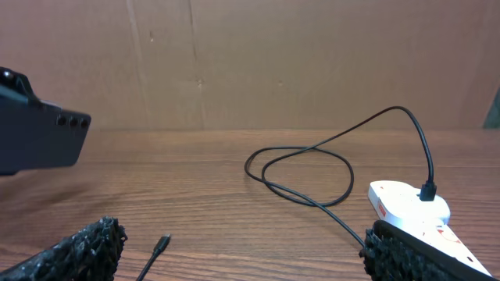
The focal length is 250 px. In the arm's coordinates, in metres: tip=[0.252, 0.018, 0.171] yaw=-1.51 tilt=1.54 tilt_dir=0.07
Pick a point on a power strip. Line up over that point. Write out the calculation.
Power strip: at (419, 217)
Where the gripper would land: below the picture
Error right in the picture: about 0.177 m
Error up in the picture: about 0.136 m
Picture right, in the arm's axes = (cos(yaw), sin(yaw)) = (cos(-1.51), sin(-1.51)) = (0.061, -0.998)
Picture up, in the arm's axes = (-sin(yaw), cos(yaw)) = (0.998, 0.061)
Move = error right * picture right + error up * picture up = 0.177 * (0.061, -0.998) + 0.136 * (0.998, 0.061) = (0.147, -0.168) m
Goal = tip + move = (0.252, 0.018) + (0.147, -0.168) = (0.399, -0.150) m
Distance to move = sqrt(0.147^2 + (-0.168)^2) = 0.223 m
Lined up already (within 0.02 m)? 0.223 >= 0.02, so no
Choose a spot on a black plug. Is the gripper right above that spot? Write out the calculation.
Black plug: at (427, 191)
Where the gripper would land: below the picture
Error right in the picture: about 0.198 m
Error up in the picture: about 0.162 m
Picture right, in the arm's axes = (cos(yaw), sin(yaw)) = (cos(-1.51), sin(-1.51)) = (0.061, -0.998)
Picture up, in the arm's axes = (-sin(yaw), cos(yaw)) = (0.998, 0.061)
Move = error right * picture right + error up * picture up = 0.198 * (0.061, -0.998) + 0.162 * (0.998, 0.061) = (0.174, -0.188) m
Goal = tip + move = (0.252, 0.018) + (0.174, -0.188) = (0.426, -0.170) m
Distance to move = sqrt(0.174^2 + (-0.188)^2) = 0.256 m
Lined up (within 0.02 m)? 0.256 >= 0.02, so no
